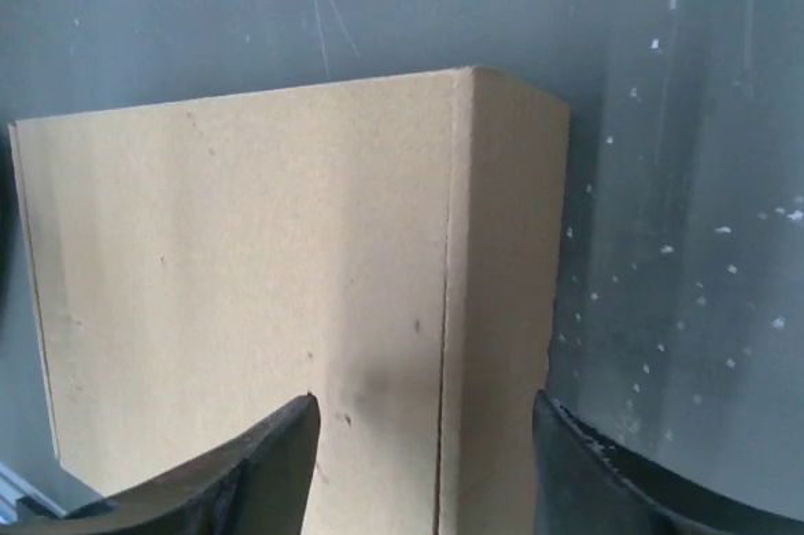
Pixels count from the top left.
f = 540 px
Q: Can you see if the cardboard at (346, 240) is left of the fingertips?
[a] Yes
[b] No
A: [a]
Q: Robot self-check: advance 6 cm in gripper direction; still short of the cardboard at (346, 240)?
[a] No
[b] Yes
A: [a]
